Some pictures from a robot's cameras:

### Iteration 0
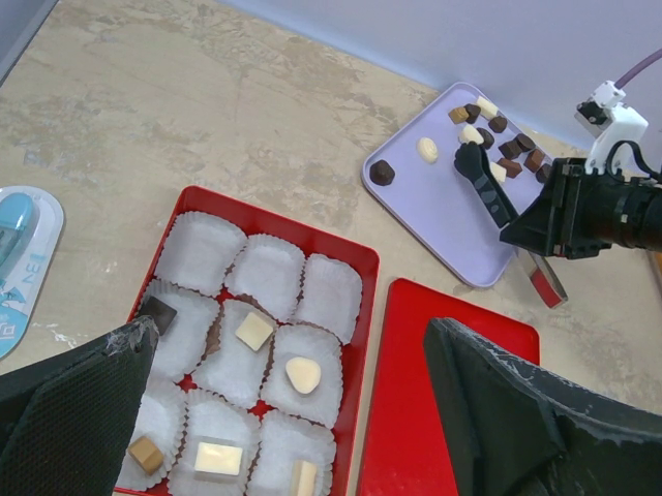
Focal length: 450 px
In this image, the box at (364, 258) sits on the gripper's right.

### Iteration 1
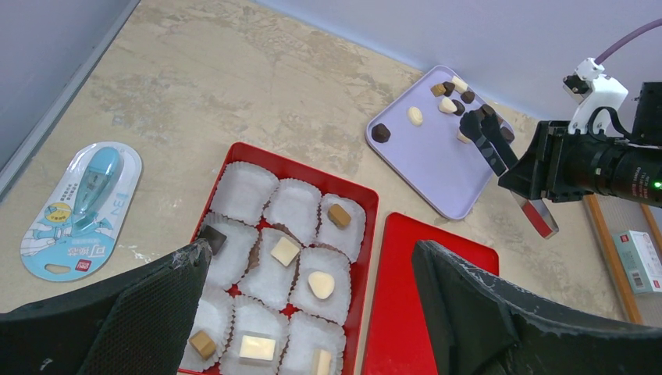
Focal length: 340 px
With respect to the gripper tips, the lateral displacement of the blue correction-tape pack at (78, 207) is 268 millimetres to the left.
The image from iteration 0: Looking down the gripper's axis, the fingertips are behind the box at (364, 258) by 218 millimetres.
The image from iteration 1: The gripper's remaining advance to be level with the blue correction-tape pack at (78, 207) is 146 millimetres.
